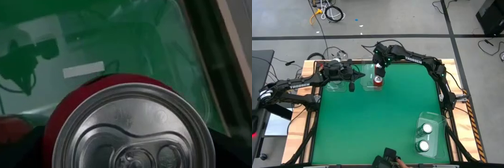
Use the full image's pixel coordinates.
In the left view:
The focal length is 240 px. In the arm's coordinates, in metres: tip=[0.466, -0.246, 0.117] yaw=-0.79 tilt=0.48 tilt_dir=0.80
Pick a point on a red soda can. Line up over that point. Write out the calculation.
Red soda can: at (131, 155)
Going straight down, the gripper lands at: (116, 134)
Error right in the picture: about 0.002 m
Error up in the picture: about -0.005 m
Picture right, in the arm's axes = (cos(yaw), sin(yaw)) = (cos(-0.79), sin(-0.79)) = (0.704, -0.710)
Picture up, in the arm's axes = (-sin(yaw), cos(yaw)) = (0.710, 0.704)
Move = error right * picture right + error up * picture up = 0.002 * (0.704, -0.710) + (-0.005) * (0.710, 0.704) = (-0.002, -0.005) m
Target = tip + move = (0.466, -0.246) + (-0.002, -0.005) = (0.464, -0.251) m
Length of the move = sqrt((-0.002)^2 + (-0.005)^2) = 0.005 m
Lined up before moving (within 0.02 m)? 0.005 < 0.02, so yes
